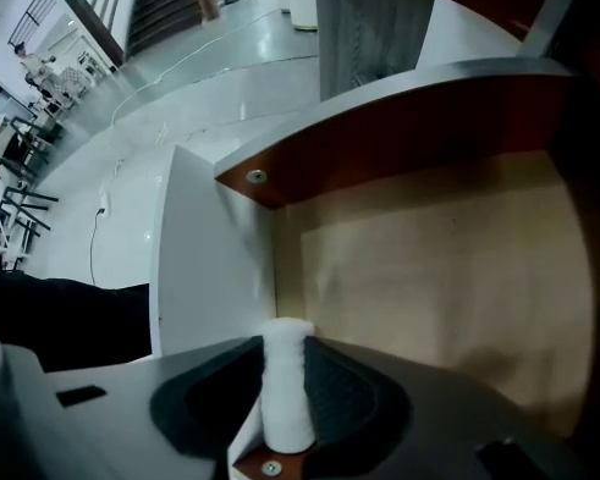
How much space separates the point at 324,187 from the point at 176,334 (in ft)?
0.41

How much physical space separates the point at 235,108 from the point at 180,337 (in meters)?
1.11

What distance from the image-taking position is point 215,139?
89.1 cm

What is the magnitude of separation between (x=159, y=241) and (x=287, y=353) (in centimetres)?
9.8

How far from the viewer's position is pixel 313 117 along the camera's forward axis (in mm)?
75

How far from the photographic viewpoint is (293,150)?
3.51 inches

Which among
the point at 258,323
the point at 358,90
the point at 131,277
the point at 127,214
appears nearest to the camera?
the point at 358,90

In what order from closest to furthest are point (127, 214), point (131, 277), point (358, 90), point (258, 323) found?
1. point (358, 90)
2. point (258, 323)
3. point (131, 277)
4. point (127, 214)

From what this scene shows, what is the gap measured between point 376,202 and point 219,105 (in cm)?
108.0

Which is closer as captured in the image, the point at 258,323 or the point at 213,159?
the point at 258,323

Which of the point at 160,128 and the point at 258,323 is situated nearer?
the point at 258,323

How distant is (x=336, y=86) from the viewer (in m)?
0.59

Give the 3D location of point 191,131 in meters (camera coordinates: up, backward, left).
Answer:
(0.656, -0.902, 0.636)

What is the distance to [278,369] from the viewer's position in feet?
0.33

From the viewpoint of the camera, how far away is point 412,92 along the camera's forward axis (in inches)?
2.23

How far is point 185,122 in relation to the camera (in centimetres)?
83.6

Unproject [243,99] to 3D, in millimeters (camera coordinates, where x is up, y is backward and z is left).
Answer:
(730, -795, 279)

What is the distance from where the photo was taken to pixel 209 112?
0.82 meters

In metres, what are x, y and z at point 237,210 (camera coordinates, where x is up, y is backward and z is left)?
(0.019, -0.115, 0.040)

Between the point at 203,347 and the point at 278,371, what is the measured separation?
0.05 metres

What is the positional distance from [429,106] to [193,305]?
0.14 meters

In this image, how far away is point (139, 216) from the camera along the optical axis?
789 millimetres

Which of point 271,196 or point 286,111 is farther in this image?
point 286,111
